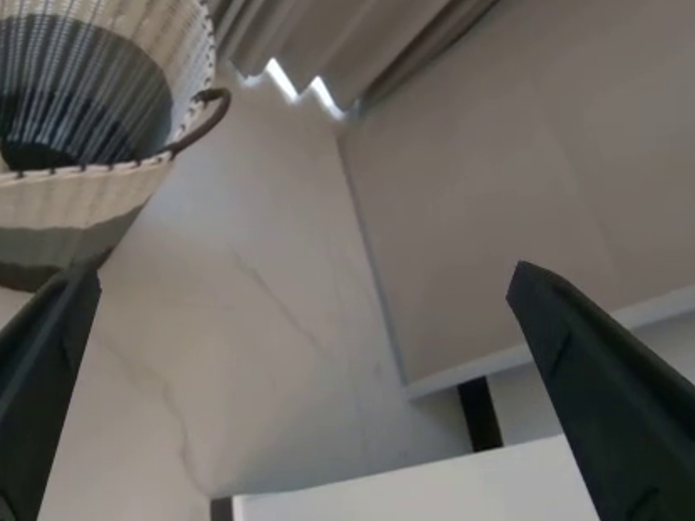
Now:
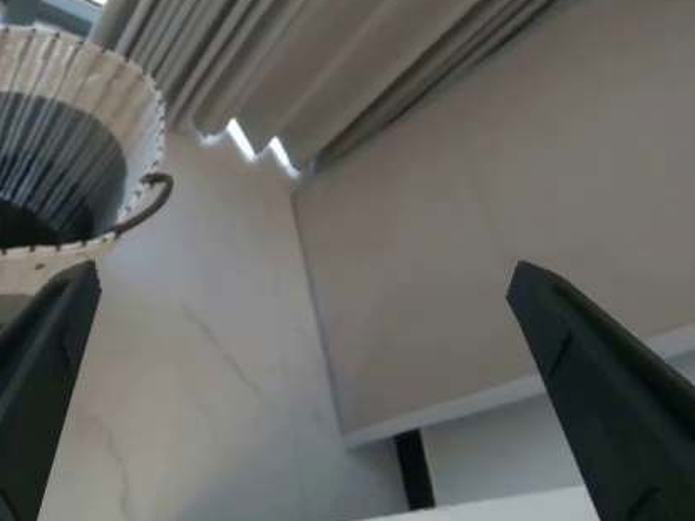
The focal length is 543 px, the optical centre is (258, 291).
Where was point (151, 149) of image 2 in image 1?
[200, 69]
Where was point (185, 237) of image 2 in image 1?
[228, 182]
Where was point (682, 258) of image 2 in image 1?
out of view
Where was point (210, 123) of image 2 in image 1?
[249, 63]
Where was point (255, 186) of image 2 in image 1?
[298, 129]
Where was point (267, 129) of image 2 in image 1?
[308, 68]
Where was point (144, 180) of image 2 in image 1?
[197, 97]
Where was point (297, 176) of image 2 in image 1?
[341, 118]
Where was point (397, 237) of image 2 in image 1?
[454, 171]
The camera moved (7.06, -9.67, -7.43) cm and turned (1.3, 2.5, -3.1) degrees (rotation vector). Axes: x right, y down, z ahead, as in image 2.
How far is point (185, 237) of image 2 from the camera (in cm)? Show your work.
Same point in image 1: (228, 182)
Lens distortion: small
Without the rotation = (228, 182) rotated by (-1.3, -2.5, 3.1) degrees = (210, 192)
Parallax in y = 192 - 237 = -45 px
Pixels from centre = 192 - 291 = -99 px
Depth = (focal length * move down - pixels from centre * move ahead) / parallax = (543 * (-9.67) - (-99) * (-7.43)) / (-45) = (-5250.81 - 735.57) / (-45) = -5986.38 / (-45) = 133.0 cm
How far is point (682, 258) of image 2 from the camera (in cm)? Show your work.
Same point in image 1: out of view, so can't triangulate
Depth ~ 99.1 cm
